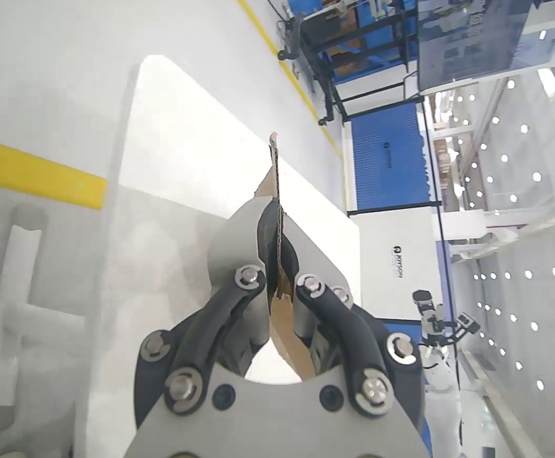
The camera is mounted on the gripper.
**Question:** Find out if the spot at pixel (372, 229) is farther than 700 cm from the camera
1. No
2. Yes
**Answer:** 1

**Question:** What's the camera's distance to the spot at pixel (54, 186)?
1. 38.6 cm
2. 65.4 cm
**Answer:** 2

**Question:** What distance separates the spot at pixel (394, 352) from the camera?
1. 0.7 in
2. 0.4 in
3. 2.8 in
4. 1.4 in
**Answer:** 3

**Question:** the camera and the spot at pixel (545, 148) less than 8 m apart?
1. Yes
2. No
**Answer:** 1

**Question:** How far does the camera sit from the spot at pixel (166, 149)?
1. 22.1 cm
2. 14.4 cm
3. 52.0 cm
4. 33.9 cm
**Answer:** 1

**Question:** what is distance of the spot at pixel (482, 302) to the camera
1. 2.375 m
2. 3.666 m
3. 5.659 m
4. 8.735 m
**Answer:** 3

